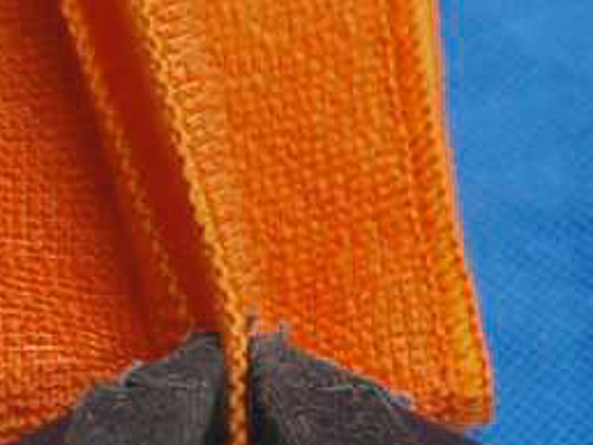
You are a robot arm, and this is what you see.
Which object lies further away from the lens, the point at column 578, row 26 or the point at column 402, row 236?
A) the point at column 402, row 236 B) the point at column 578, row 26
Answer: B
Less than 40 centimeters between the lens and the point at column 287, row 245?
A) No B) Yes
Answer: B
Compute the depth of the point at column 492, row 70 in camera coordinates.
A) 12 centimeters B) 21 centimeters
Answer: B
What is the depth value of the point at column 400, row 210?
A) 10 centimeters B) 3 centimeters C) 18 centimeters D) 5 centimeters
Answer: C
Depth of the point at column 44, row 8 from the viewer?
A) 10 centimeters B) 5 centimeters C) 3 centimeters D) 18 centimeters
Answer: D
